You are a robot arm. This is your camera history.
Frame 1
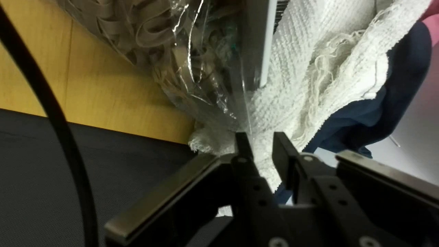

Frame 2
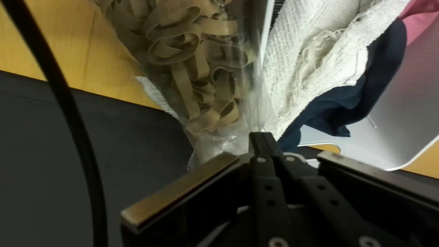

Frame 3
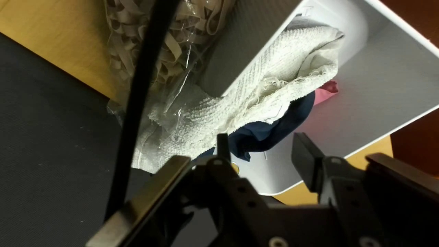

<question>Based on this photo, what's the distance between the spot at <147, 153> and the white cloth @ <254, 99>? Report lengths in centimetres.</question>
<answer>16.3 centimeters.</answer>
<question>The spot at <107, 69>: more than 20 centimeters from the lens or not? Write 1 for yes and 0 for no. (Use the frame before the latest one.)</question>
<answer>1</answer>
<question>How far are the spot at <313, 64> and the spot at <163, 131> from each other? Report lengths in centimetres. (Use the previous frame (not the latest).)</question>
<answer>32.4 centimeters.</answer>
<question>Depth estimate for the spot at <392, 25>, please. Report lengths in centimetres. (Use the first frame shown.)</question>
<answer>22.0 centimeters.</answer>
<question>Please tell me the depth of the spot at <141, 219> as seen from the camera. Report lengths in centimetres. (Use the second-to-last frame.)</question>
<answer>8.5 centimeters.</answer>
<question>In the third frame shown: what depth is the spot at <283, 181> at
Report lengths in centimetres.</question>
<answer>54.2 centimeters.</answer>
